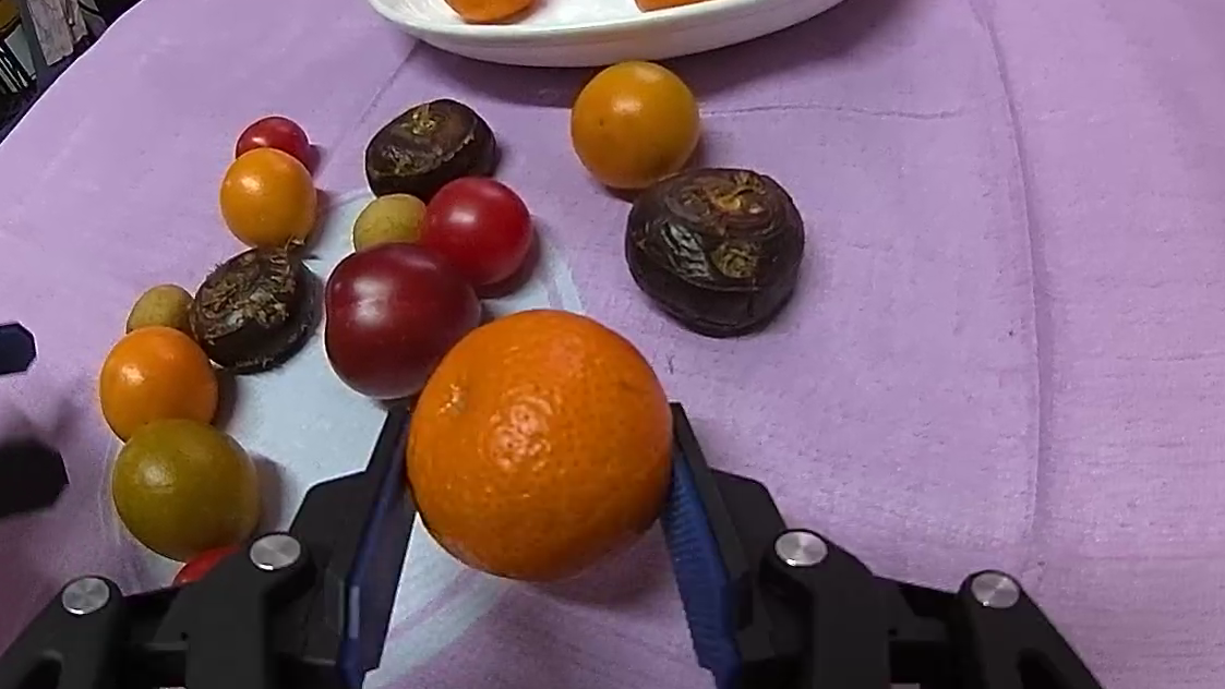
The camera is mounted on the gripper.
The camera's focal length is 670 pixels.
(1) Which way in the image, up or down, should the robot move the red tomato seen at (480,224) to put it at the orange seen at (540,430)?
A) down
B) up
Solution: A
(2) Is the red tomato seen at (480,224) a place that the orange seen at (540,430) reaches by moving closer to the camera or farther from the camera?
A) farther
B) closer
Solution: A
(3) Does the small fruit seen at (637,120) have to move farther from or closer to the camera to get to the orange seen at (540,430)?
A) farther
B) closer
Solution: B
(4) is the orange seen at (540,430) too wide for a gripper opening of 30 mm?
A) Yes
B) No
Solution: A
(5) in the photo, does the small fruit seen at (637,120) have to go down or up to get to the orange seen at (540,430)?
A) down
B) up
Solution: A
